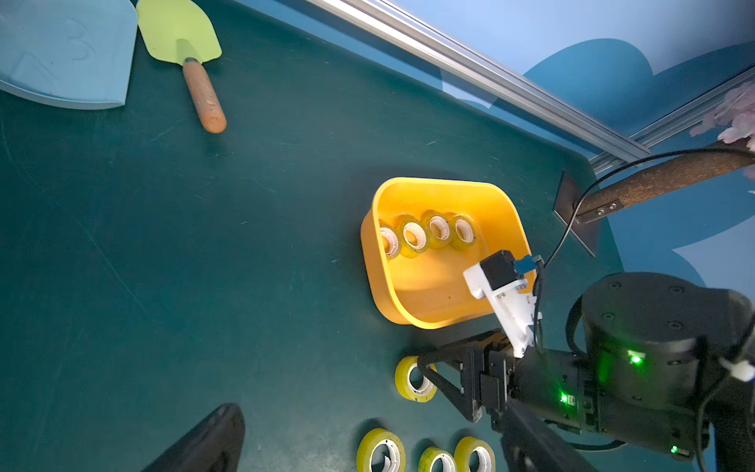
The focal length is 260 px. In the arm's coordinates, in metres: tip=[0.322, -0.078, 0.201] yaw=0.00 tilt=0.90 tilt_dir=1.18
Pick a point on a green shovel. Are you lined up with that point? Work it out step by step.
Green shovel: pixel (180, 28)
Where the gripper would land if it went straight down: (288, 370)
Error right in the image: about -0.152 m
Error up in the image: about 0.332 m
Image right, in the arm's axes = (cos(yaw), sin(yaw)) = (cos(0.00), sin(0.00)) = (1.000, 0.000)
Image up, in the arm's axes = (-sin(yaw), cos(yaw)) = (0.000, 1.000)
Move = error right * image right + error up * image up = -0.152 * (1.000, 0.000) + 0.332 * (0.000, 1.000) = (-0.152, 0.332) m
Goal = tip + move = (0.322, -0.078) + (-0.152, 0.332) = (0.170, 0.254) m
Length of the move = sqrt((-0.152)^2 + 0.332^2) = 0.365 m
Lined up (within 0.02 m)? 0.365 >= 0.02, so no
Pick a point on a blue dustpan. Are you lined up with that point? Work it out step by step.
Blue dustpan: pixel (61, 52)
Where the gripper would land if it went straight down: (288, 370)
Error right in the image: about -0.226 m
Error up in the image: about 0.257 m
Image right, in the arm's axes = (cos(yaw), sin(yaw)) = (cos(0.00), sin(0.00)) = (1.000, 0.000)
Image up, in the arm's axes = (-sin(yaw), cos(yaw)) = (0.000, 1.000)
Move = error right * image right + error up * image up = -0.226 * (1.000, 0.000) + 0.257 * (0.000, 1.000) = (-0.226, 0.257) m
Goal = tip + move = (0.322, -0.078) + (-0.226, 0.257) = (0.096, 0.179) m
Length of the move = sqrt((-0.226)^2 + 0.257^2) = 0.342 m
Lined up (within 0.02 m)? 0.342 >= 0.02, so no
